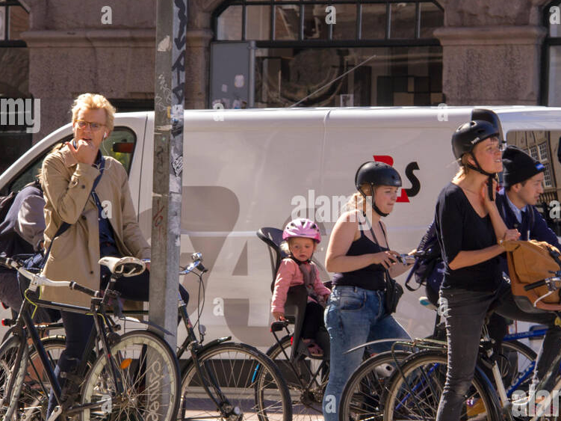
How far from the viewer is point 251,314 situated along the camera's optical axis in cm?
1994

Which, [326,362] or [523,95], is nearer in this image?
[326,362]

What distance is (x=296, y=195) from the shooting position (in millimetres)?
19614

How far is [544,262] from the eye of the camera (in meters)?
13.4

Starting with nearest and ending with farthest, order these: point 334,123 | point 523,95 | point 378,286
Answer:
point 378,286
point 334,123
point 523,95

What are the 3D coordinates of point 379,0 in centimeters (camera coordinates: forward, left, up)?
(2869, -104, 220)

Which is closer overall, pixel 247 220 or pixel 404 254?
pixel 404 254

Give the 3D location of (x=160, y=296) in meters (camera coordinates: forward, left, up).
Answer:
(14.96, 0.65, -0.47)

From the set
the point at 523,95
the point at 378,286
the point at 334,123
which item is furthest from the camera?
the point at 523,95

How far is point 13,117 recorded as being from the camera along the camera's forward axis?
102ft

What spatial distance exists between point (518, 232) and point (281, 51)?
49.9 feet

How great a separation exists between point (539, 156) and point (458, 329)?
557cm

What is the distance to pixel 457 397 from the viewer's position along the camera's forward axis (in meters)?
13.6

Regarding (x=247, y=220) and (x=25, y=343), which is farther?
(x=247, y=220)

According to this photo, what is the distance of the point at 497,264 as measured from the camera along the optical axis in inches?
543

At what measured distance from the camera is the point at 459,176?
45.4 feet

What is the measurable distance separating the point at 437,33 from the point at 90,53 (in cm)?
427

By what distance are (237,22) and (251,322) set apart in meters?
10.2

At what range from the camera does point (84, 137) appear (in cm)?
1540

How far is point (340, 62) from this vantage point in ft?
94.7

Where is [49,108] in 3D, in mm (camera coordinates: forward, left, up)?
(30273, 2550, 1122)

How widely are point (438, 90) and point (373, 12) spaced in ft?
3.78

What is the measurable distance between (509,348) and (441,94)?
45.3 feet
